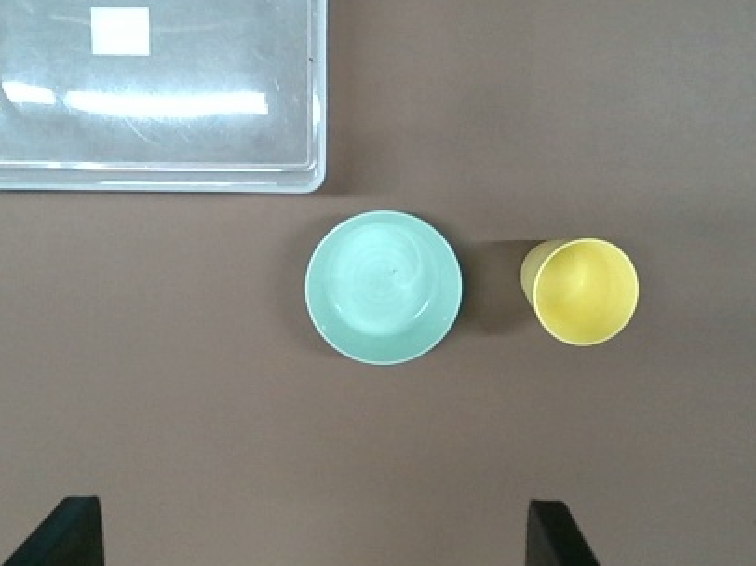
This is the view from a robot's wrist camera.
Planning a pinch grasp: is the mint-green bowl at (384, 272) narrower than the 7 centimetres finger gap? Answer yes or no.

no

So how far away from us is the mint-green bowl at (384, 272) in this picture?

about 59.0 centimetres

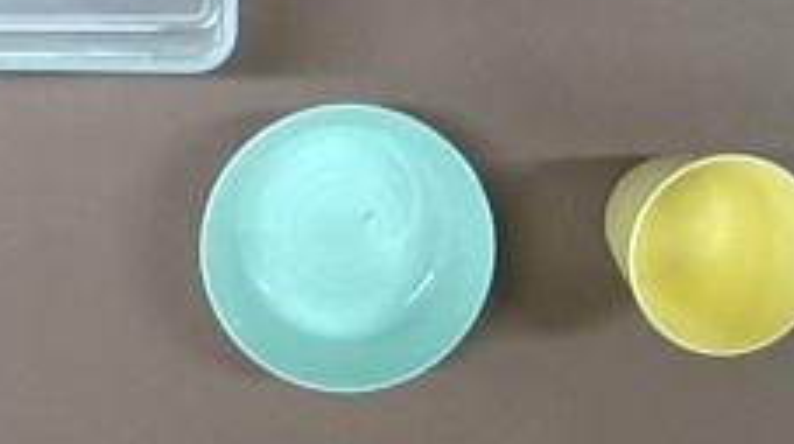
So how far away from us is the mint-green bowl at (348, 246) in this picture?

about 59.1 centimetres

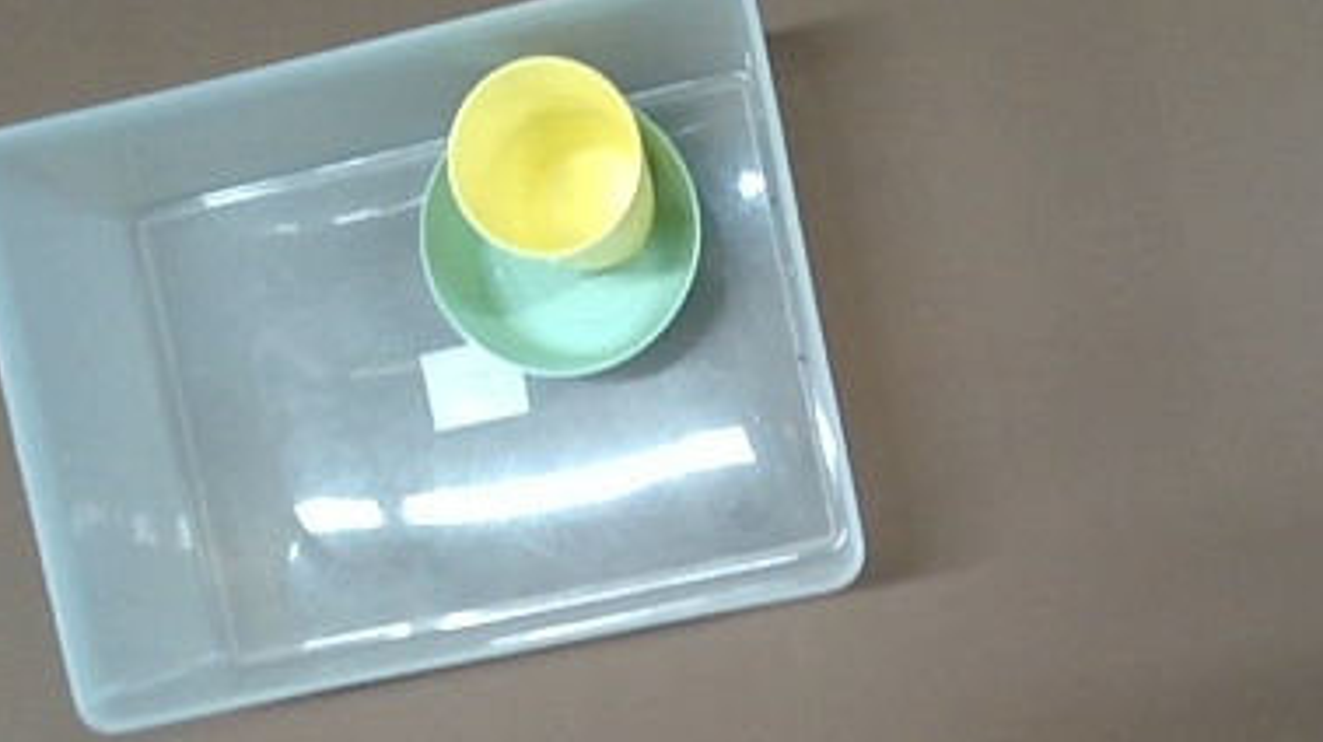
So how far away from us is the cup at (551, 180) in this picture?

about 52.3 centimetres

